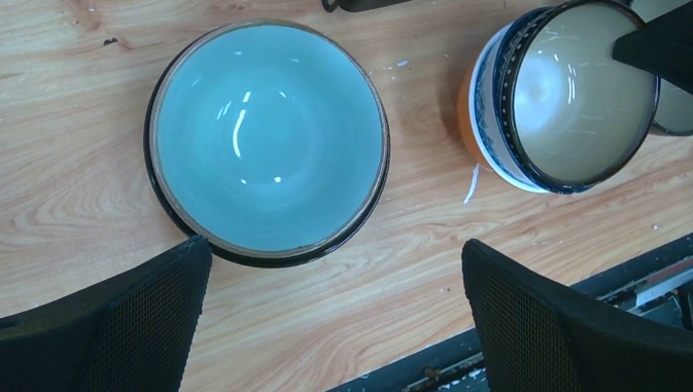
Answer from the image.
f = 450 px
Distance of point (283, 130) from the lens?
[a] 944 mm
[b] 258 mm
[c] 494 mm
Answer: b
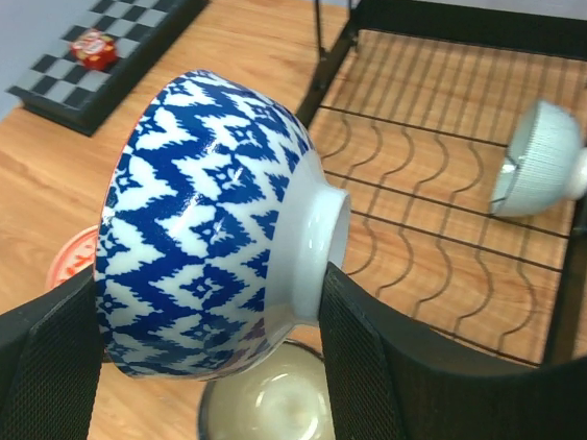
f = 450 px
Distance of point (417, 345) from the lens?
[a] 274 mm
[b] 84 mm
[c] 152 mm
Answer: b
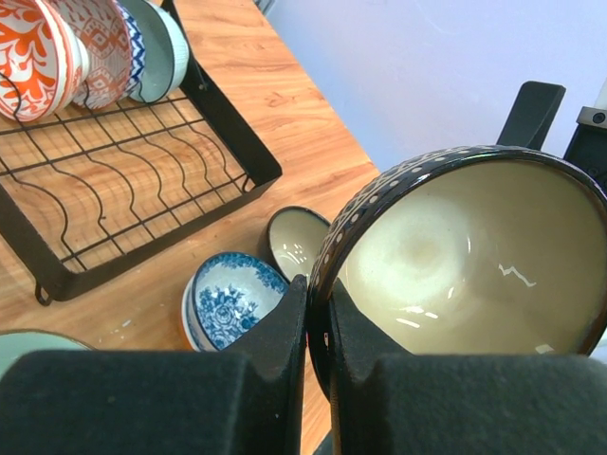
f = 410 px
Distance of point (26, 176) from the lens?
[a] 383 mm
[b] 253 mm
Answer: a
